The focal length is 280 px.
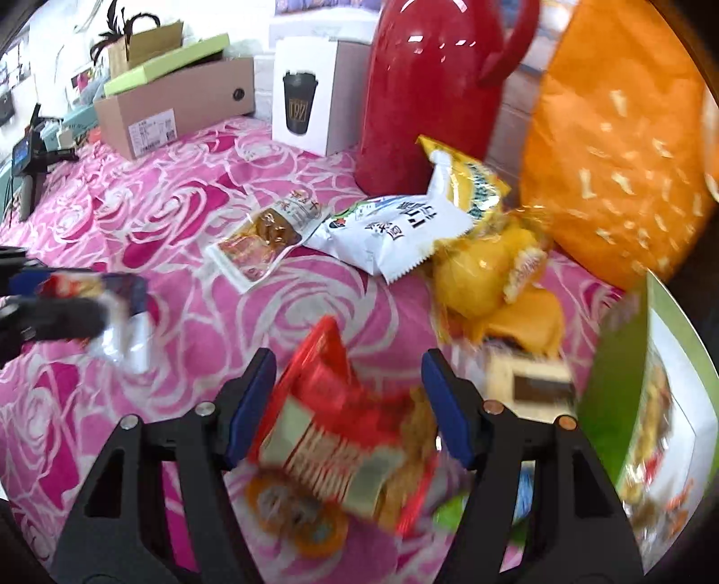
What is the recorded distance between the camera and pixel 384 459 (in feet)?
0.322

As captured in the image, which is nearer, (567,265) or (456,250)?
(456,250)

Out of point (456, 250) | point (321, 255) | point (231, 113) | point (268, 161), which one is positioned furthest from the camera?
point (231, 113)

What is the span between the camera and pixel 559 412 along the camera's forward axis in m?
0.094

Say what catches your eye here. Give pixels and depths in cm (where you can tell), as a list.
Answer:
- yellow bag [475, 269]: 13.6 cm
- green box [646, 404]
- white pouch [396, 232]: 14.2 cm
- red snack packet [333, 422]: 10.1 cm
- tripod [31, 165]

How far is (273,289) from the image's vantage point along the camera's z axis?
176 millimetres

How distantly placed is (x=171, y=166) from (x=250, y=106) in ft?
0.796

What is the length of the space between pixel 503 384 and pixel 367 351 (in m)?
0.078

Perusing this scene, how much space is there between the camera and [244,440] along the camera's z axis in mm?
70

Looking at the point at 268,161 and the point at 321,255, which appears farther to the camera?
the point at 268,161

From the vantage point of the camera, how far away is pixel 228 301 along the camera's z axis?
0.168m

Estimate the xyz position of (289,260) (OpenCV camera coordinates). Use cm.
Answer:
(-4.0, -1.6, 19.2)

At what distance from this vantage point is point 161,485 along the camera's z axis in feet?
0.170

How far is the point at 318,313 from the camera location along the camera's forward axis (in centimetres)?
16.8

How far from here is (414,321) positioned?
6.66 inches

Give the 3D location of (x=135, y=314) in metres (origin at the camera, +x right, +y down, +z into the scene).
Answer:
(-0.101, 0.015, 0.104)

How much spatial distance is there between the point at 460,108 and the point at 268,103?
1.265 feet

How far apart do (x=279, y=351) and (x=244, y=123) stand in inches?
15.60
